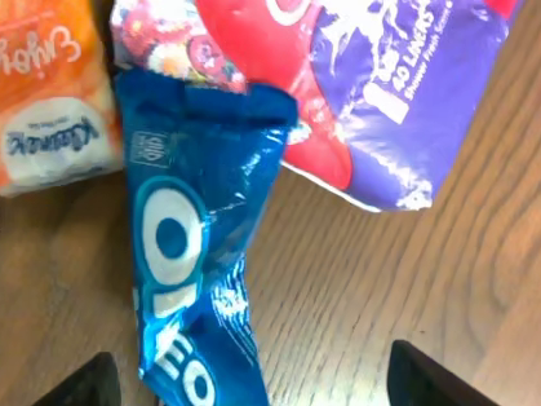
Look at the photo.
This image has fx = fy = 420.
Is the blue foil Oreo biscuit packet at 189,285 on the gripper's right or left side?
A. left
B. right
A.
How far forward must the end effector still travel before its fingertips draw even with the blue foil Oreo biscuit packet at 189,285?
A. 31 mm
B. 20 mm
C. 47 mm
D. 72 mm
C.
